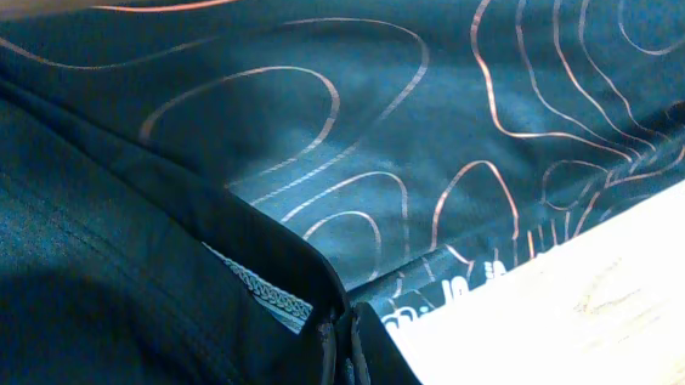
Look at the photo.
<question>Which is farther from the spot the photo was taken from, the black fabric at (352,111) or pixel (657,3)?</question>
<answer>pixel (657,3)</answer>
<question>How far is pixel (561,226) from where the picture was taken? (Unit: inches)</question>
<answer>8.0</answer>
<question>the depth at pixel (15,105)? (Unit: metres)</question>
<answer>0.110</answer>
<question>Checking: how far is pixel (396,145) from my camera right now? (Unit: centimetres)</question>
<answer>15.4</answer>
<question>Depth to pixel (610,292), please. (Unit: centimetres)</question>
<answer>24.2</answer>
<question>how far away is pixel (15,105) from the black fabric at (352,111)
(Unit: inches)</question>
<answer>4.0</answer>
